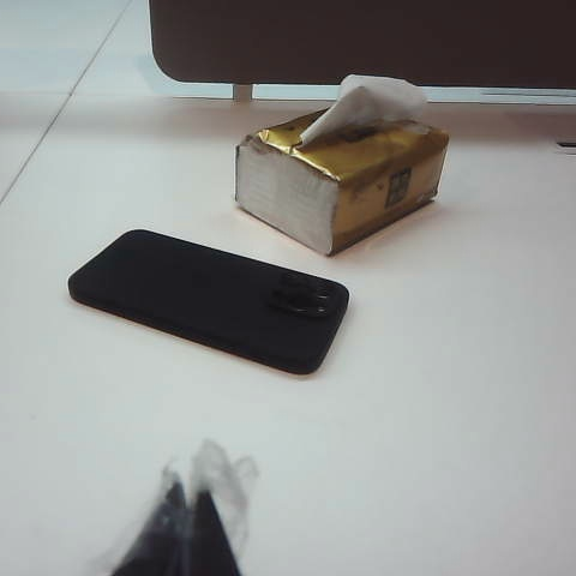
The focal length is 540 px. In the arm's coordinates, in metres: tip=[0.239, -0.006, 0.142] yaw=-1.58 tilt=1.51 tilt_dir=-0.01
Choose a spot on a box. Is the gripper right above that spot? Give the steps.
Box: at (330, 191)
Where the gripper would land: below the image
Error right in the image ≈ 0.065 m
Error up in the image ≈ 0.271 m
Image right, in the arm's axes = (cos(yaw), sin(yaw)) = (cos(-1.58), sin(-1.58)) = (-0.009, -1.000)
Image up, in the arm's axes = (-sin(yaw), cos(yaw)) = (1.000, -0.009)
Move = error right × image right + error up × image up = 0.065 × (-0.009, -1.000) + 0.271 × (1.000, -0.009) = (0.270, -0.067) m
Goal = tip + move = (0.239, -0.006) + (0.270, -0.067) = (0.509, -0.073) m
Length of the move = √(0.270² + (-0.067)²) = 0.278 m
Lined up (within 0.02 m)? 0.278 ≥ 0.02, so no
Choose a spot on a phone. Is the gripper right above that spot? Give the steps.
Phone: at (263, 312)
Where the gripper would land: below the image
Error right in the image ≈ 0.021 m
Error up in the image ≈ 0.196 m
Image right, in the arm's axes = (cos(yaw), sin(yaw)) = (cos(-1.58), sin(-1.58)) = (-0.009, -1.000)
Image up, in the arm's axes = (-sin(yaw), cos(yaw)) = (1.000, -0.009)
Move = error right × image right + error up × image up = 0.021 × (-0.009, -1.000) + 0.196 × (1.000, -0.009) = (0.196, -0.023) m
Goal = tip + move = (0.239, -0.006) + (0.196, -0.023) = (0.435, -0.029) m
Length of the move = √(0.196² + (-0.023)²) = 0.197 m
Lined up (within 0.02 m)? 0.197 ≥ 0.02, so no
